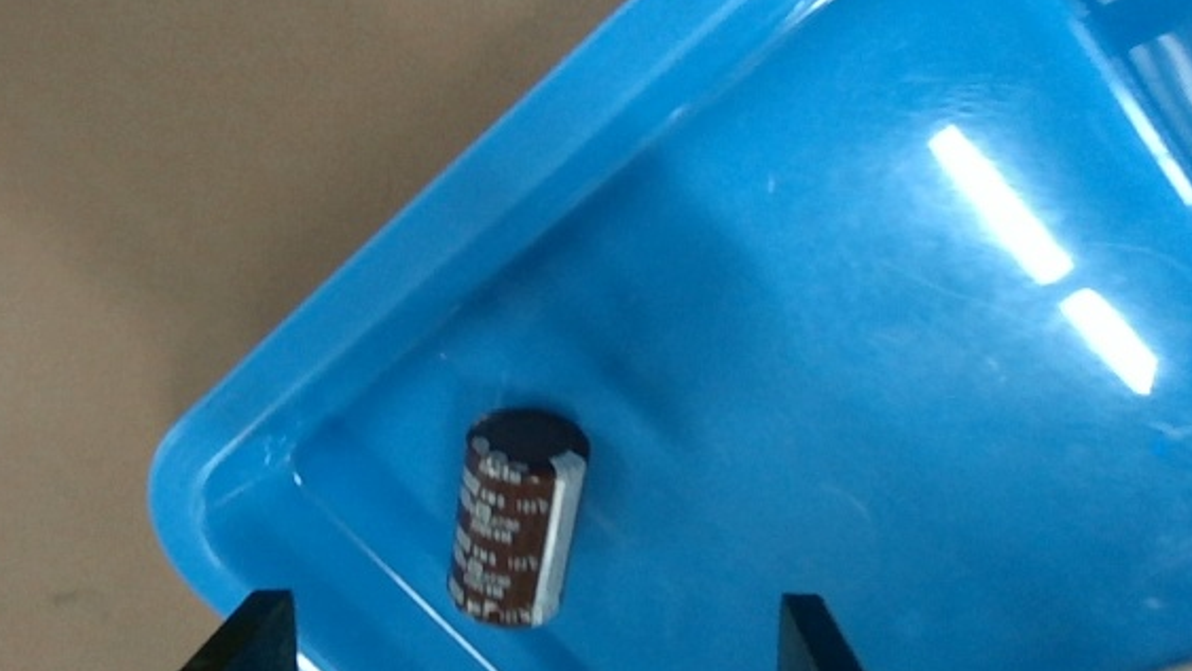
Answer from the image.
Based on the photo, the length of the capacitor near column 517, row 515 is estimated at 5.3 centimeters.
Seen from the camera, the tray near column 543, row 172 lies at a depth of 15.4 centimeters.
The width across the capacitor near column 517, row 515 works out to 2.7 centimeters.
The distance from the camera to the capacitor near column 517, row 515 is 18.6 centimeters.
